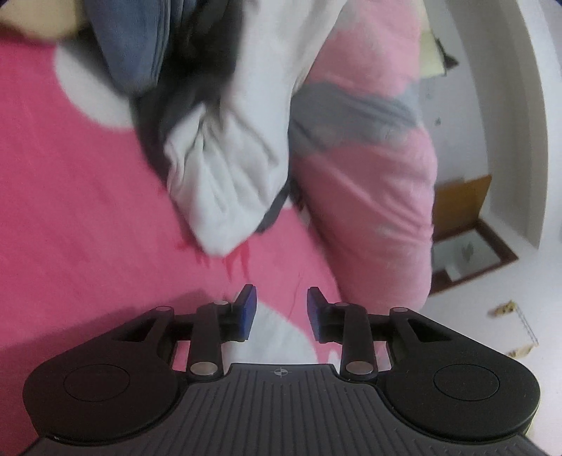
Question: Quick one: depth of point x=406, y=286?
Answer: 57.9 cm

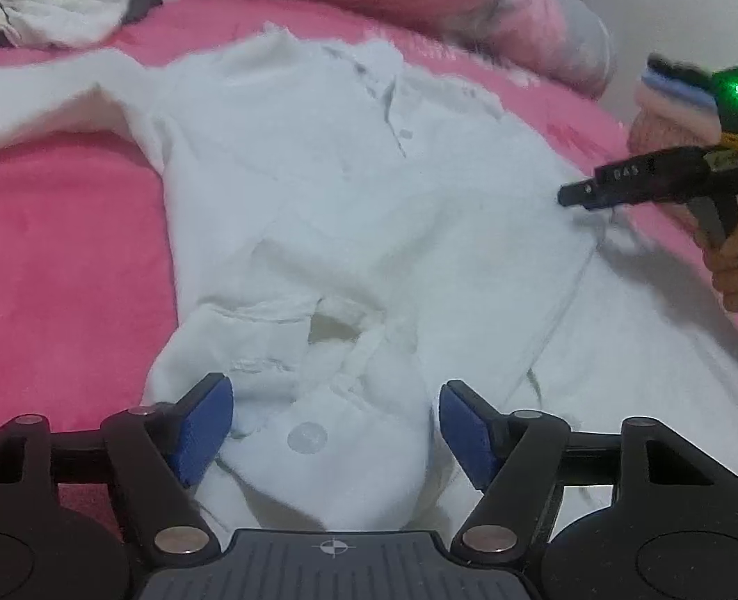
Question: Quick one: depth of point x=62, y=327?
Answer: 15.0 cm

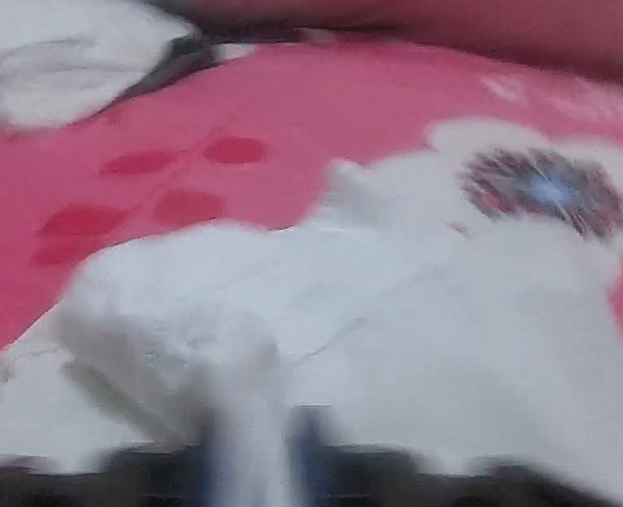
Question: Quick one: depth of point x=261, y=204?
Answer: 38.3 cm

